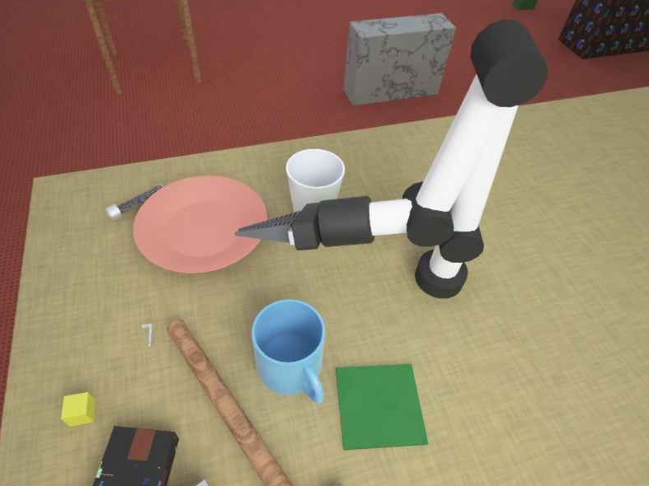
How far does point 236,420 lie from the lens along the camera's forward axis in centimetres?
54.5

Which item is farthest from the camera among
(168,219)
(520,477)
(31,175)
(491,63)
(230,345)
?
(31,175)

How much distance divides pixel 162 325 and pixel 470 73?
2329 millimetres

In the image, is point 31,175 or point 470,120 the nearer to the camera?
point 470,120

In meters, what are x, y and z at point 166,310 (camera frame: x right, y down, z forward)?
(-0.227, 0.097, 0.662)

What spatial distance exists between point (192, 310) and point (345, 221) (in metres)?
0.27

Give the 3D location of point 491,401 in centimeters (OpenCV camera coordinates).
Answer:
(21.8, 20.7, 60.2)

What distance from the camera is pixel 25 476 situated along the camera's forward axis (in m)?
0.52

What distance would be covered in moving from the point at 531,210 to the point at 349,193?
32.9cm

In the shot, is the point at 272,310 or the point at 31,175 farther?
the point at 31,175

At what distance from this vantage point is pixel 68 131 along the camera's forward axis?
6.567 feet

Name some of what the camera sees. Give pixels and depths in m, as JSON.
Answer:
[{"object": "cube", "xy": [78, 409], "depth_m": 0.542}, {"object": "plate", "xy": [198, 223], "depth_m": 0.764}, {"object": "tile", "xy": [379, 407], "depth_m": 0.585}, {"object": "cup", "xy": [313, 175], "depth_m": 0.770}]

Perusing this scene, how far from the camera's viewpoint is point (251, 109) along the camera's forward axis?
7.130 ft

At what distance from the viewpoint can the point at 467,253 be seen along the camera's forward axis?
2.033 feet

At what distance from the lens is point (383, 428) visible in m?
0.57

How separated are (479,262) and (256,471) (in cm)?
45.9

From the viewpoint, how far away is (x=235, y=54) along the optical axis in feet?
8.13

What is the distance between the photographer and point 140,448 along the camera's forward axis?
20.35 inches
